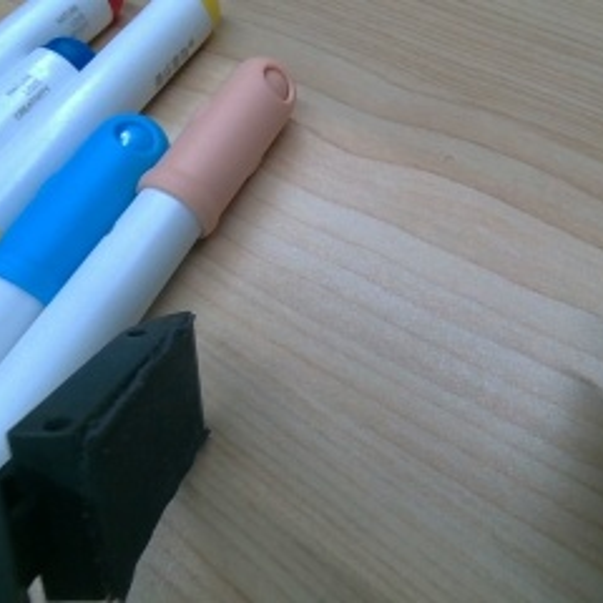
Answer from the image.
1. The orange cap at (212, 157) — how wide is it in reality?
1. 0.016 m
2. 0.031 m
1
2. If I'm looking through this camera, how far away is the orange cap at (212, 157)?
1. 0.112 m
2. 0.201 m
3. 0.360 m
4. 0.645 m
1
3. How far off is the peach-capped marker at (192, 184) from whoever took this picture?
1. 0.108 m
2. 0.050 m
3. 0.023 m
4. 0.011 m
1
